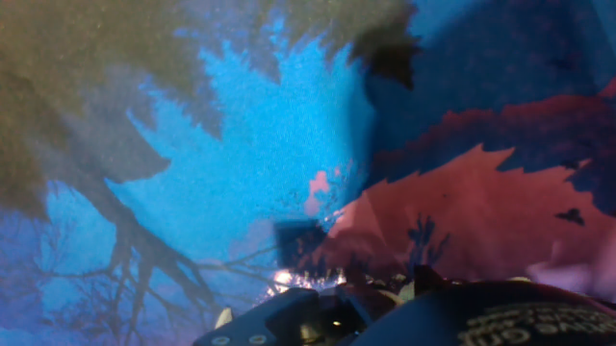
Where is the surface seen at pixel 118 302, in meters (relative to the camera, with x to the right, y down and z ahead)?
(-0.111, 0.072, 0.248)

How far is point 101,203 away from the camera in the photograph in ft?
0.73

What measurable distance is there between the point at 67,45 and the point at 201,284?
0.14m

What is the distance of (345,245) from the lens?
0.22 metres

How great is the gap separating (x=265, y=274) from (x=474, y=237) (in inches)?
4.33

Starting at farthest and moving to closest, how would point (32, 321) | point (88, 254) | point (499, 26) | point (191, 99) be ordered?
point (32, 321) > point (88, 254) > point (191, 99) > point (499, 26)

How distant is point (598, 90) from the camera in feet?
0.61

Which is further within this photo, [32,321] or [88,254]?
[32,321]

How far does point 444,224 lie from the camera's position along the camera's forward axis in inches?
8.48

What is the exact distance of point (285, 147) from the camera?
0.21 metres

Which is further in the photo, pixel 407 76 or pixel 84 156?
pixel 84 156

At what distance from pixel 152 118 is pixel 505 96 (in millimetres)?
160

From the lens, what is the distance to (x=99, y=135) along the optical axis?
0.685 ft

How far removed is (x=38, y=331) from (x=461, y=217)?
252mm

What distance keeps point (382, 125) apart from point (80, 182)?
5.99 inches

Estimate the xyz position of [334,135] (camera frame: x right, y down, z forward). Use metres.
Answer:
(0.009, -0.018, 0.202)

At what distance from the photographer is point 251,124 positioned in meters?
0.20

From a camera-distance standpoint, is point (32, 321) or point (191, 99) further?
point (32, 321)

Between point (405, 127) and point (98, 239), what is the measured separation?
16.9 centimetres

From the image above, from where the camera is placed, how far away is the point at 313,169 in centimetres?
20.9

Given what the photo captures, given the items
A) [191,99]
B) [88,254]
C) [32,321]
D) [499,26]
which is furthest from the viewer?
[32,321]

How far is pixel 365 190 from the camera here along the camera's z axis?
8.32 inches

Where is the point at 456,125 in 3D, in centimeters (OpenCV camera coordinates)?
(6.4, -2.2, 19.6)
